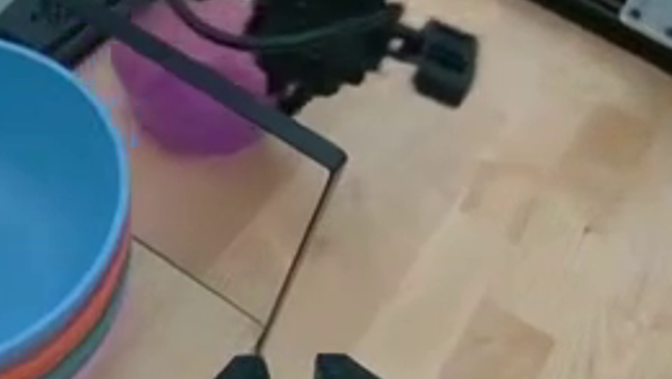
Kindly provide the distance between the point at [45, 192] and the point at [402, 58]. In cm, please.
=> 22
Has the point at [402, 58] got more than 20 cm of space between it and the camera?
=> Yes
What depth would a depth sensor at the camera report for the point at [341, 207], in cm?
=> 53
